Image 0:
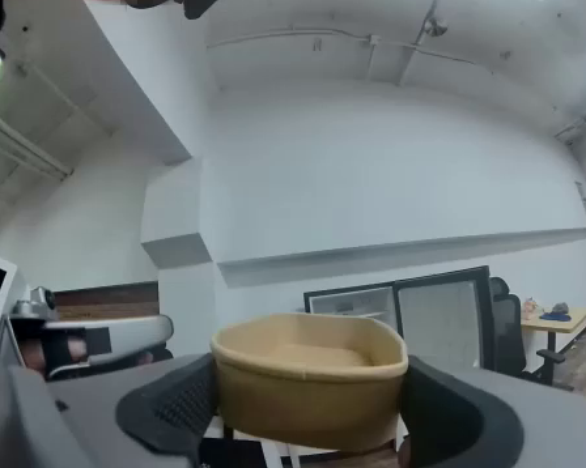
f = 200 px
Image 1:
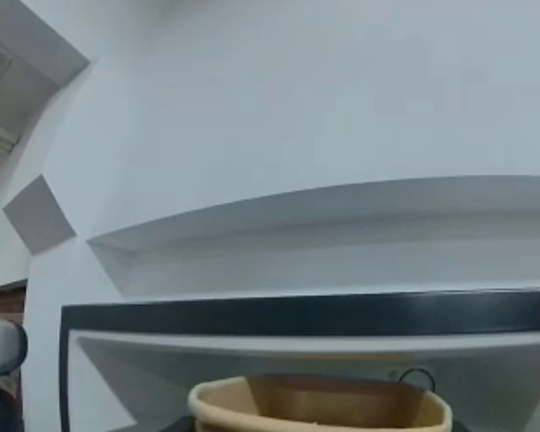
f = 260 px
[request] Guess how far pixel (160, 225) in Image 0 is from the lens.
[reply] 1.1 meters
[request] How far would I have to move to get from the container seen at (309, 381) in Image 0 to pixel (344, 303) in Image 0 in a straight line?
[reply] 1.0 meters
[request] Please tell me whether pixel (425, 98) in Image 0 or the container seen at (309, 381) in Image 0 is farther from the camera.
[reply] pixel (425, 98) in Image 0
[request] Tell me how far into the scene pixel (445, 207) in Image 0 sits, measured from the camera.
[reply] 1.2 meters
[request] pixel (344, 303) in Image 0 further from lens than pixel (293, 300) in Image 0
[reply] no
